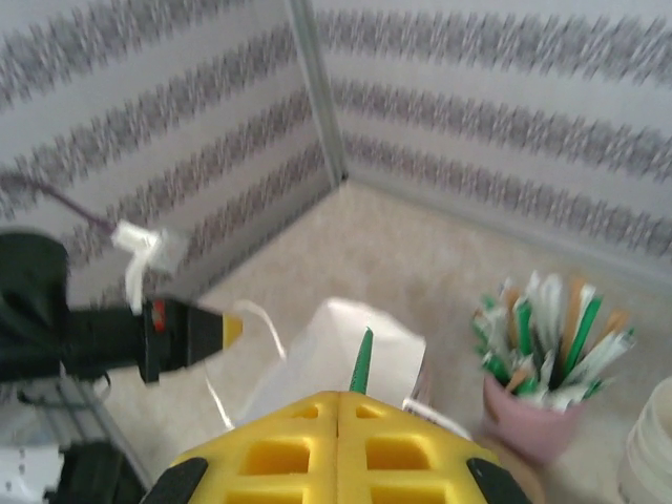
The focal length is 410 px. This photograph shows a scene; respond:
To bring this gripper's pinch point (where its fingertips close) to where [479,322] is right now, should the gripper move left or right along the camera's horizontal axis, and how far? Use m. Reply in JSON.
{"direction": "right", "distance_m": 0.146}

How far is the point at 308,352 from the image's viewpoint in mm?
412

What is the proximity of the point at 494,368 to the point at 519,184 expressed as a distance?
440mm

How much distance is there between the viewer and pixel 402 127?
0.861 meters

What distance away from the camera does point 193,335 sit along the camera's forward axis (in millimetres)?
362

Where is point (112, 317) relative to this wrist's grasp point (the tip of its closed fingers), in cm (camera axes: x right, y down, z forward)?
(-18.0, 1.4, 23.6)

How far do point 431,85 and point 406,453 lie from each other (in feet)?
2.558

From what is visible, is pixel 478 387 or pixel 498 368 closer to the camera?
pixel 498 368

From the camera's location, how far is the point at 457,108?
74.2cm

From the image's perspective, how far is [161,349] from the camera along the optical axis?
0.334 metres

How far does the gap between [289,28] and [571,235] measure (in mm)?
679

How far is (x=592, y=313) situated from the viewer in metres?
0.412

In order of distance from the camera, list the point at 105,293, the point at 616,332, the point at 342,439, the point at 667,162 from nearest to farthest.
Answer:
the point at 342,439 → the point at 616,332 → the point at 667,162 → the point at 105,293

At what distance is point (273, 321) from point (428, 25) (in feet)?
1.900

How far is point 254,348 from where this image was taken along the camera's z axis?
28.77 inches

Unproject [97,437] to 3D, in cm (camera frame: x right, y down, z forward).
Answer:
(-38.9, 29.4, 66.5)

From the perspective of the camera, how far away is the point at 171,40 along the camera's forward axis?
68.7 cm

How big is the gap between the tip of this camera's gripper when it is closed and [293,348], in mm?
312

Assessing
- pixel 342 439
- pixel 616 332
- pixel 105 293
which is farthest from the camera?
pixel 105 293

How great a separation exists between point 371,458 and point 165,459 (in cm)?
66.6

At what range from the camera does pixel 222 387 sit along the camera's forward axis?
2.251 ft

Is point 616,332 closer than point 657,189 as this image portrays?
Yes

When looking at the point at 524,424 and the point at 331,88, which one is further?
the point at 331,88

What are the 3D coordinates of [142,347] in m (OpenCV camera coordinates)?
(-0.158, 0.074, 0.334)

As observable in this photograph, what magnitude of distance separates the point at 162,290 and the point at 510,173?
723 mm

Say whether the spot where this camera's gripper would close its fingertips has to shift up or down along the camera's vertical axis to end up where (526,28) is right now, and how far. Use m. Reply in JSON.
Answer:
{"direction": "up", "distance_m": 0.361}

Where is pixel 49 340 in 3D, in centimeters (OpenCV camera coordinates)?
(-20.0, 5.9, 28.5)
